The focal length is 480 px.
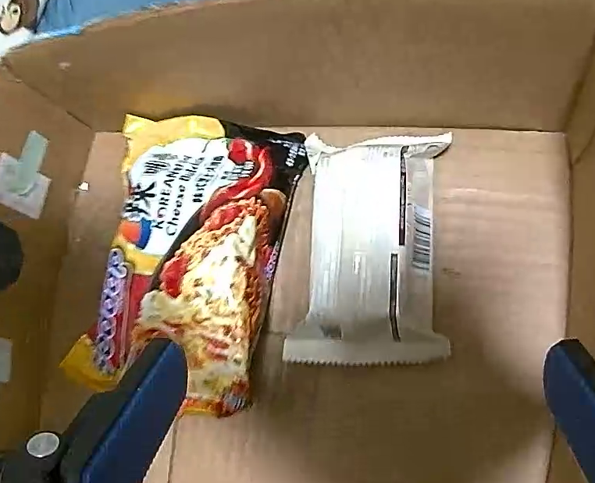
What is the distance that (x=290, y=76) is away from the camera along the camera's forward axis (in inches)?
8.57

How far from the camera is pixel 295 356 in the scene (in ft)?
0.745

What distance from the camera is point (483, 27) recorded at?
0.526 feet

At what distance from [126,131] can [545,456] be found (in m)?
0.288

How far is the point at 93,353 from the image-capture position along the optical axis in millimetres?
236

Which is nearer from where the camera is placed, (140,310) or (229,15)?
(229,15)

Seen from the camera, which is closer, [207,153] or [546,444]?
[546,444]

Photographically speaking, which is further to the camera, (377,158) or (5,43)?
(5,43)

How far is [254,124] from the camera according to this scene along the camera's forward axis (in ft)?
0.878

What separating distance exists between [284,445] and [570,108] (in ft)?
0.695

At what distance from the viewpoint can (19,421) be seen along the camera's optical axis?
269 mm

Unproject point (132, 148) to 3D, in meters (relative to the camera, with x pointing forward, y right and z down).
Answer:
(0.273, -0.100, -0.054)

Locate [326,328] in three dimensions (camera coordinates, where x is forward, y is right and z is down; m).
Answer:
(0.214, 0.012, 0.039)

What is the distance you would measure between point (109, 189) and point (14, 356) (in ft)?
0.425

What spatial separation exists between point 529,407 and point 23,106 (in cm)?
32.9

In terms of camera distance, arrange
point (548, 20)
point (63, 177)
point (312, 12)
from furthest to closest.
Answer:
1. point (63, 177)
2. point (312, 12)
3. point (548, 20)

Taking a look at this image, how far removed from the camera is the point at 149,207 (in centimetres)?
24.2

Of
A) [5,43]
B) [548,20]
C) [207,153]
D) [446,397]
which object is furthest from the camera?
[5,43]

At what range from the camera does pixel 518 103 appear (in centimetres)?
19.7

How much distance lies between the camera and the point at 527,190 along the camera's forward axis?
0.206m

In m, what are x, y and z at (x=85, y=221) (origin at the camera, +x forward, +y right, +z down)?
(0.307, -0.146, -0.011)

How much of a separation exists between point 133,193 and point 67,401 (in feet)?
0.483
